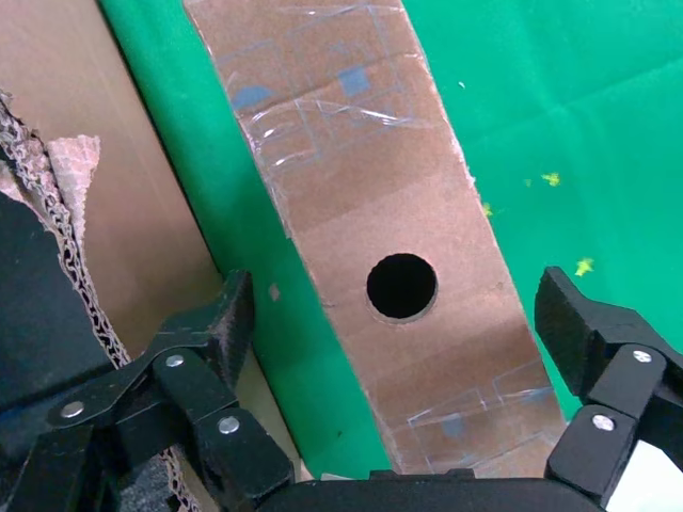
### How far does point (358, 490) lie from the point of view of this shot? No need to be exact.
Roughly 71 mm.

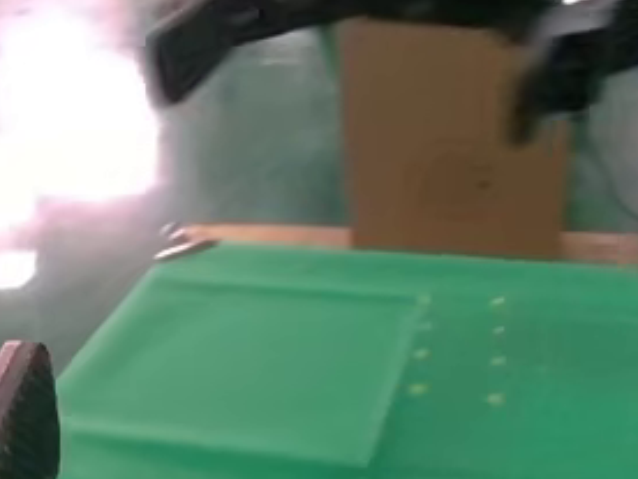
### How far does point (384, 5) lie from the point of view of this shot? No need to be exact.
Roughly 353 mm.

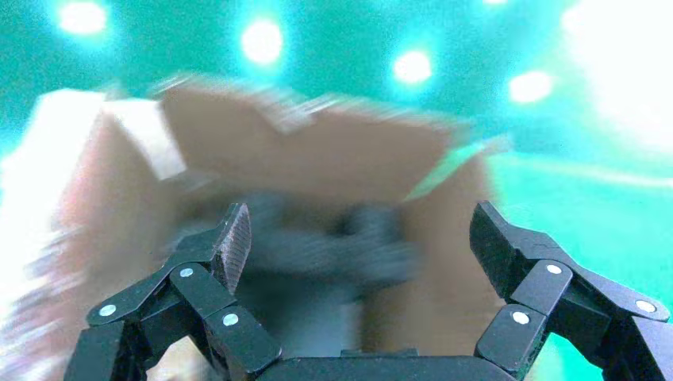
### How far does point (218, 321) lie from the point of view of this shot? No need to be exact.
Roughly 85 mm.

